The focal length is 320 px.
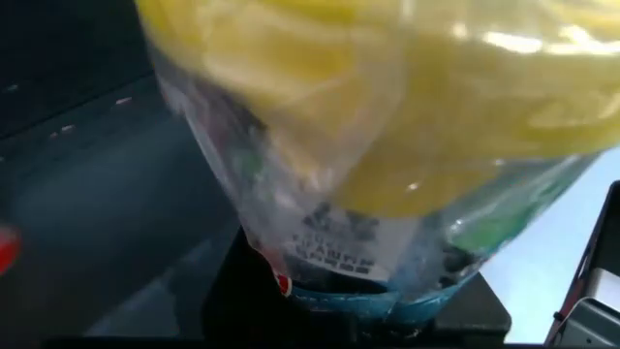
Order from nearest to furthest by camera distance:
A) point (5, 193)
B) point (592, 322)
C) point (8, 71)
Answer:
1. point (8, 71)
2. point (5, 193)
3. point (592, 322)

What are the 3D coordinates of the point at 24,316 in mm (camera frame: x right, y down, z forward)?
(-199, 96, 217)

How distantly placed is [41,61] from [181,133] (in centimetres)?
12.8

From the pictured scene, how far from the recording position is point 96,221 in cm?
26.6

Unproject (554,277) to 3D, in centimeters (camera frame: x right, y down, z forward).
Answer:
(32.8, 13.3, 42.3)

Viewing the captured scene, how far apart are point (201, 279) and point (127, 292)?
0.053 meters

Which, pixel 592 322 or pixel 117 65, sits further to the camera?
pixel 592 322

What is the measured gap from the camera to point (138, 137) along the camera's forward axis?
0.314 metres

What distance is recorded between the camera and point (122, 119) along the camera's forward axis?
295 millimetres

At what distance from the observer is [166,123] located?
330 mm

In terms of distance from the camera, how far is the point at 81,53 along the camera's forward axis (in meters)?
0.239

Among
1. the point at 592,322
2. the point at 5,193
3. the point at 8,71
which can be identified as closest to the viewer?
the point at 8,71

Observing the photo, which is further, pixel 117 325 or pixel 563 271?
pixel 563 271

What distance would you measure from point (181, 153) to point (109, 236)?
0.328ft

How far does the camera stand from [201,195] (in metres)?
0.293

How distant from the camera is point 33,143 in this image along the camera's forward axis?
0.249 metres

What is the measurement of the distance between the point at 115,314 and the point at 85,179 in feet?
0.440

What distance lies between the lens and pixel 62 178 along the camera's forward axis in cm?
27.9

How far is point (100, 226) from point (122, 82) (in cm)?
12.6

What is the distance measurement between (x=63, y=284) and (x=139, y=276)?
54 millimetres

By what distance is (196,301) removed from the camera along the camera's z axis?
0.773ft

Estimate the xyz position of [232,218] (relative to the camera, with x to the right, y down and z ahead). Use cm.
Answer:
(-7.0, 3.5, 28.1)

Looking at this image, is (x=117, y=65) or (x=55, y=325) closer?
(x=55, y=325)
